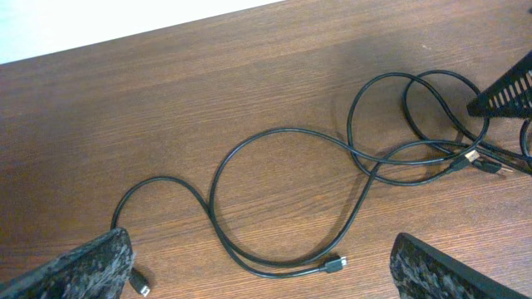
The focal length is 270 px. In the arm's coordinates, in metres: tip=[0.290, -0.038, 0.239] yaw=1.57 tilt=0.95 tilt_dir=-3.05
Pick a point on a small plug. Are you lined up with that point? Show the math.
Small plug: at (335, 264)
Spot straight below the gripper: (291, 277)
Error right in the image ≈ 0.050 m
Error up in the image ≈ 0.013 m
Image right, in the arm's axes = (cos(yaw), sin(yaw)) = (cos(1.57), sin(1.57)) = (0.001, 1.000)
Image up, in the arm's axes = (-sin(yaw), cos(yaw)) = (-1.000, 0.001)
Move = error right · image right + error up · image up = 0.050 · (0.001, 1.000) + 0.013 · (-1.000, 0.001) = (-0.013, 0.050) m
New position = tip + move = (0.290, -0.038) + (-0.013, 0.050) = (0.277, 0.012) m
Length of the move = √((-0.013)² + 0.050²) = 0.052 m
Lined up (within 0.02 m)? 0.052 ≥ 0.02, so no
